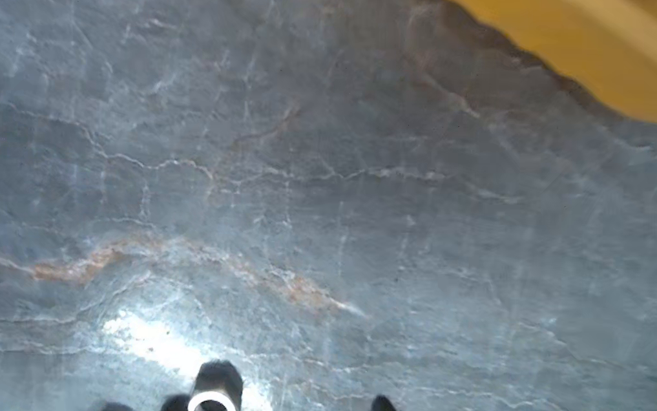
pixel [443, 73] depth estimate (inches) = 6.0
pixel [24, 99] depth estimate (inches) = 5.2
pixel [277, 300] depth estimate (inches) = 6.3
